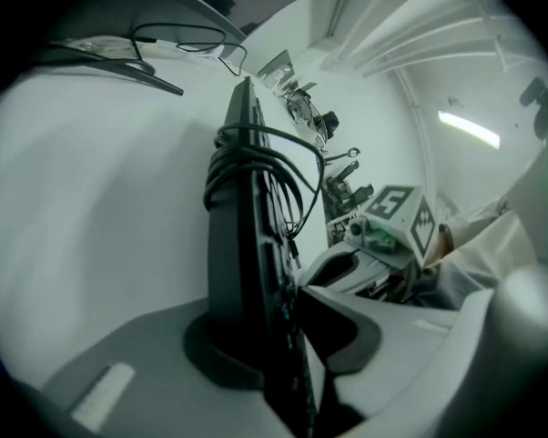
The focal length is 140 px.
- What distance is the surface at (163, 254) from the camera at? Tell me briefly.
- Looking through the camera, the surface at (163, 254) is about 7.6 cm away.
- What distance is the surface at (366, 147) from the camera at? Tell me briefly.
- Looking through the camera, the surface at (366, 147) is about 258.5 cm away.
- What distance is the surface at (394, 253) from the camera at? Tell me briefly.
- Looking through the camera, the surface at (394, 253) is about 10.8 cm away.
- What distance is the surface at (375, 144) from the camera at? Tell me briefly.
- Looking through the camera, the surface at (375, 144) is about 248.5 cm away.
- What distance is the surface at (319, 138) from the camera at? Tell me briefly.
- Looking through the camera, the surface at (319, 138) is about 77.7 cm away.
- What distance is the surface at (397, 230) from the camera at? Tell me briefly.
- Looking through the camera, the surface at (397, 230) is about 9.9 cm away.
